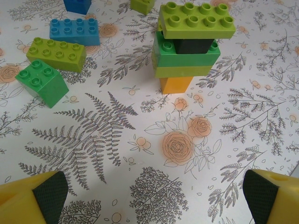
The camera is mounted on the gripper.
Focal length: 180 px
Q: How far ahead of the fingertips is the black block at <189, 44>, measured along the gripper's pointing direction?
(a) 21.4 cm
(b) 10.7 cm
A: (b)
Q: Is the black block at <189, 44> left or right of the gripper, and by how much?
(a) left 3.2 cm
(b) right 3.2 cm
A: (b)
